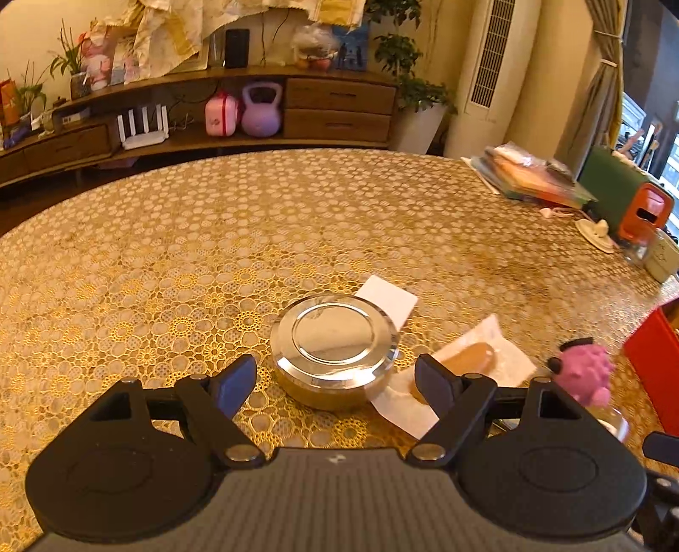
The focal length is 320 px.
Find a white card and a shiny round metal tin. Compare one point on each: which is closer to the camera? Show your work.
White card: pixel (388, 297), depth ≈ 23.1 cm
Shiny round metal tin: pixel (334, 346), depth ≈ 17.4 cm
Compare the depths: 17.4 < 23.1
Answer: shiny round metal tin
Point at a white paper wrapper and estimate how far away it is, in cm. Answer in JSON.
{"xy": [505, 359], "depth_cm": 19.9}
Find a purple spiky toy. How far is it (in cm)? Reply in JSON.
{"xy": [586, 376], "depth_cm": 16.2}
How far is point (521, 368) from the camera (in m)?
0.194
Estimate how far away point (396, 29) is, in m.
1.178
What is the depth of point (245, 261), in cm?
25.7
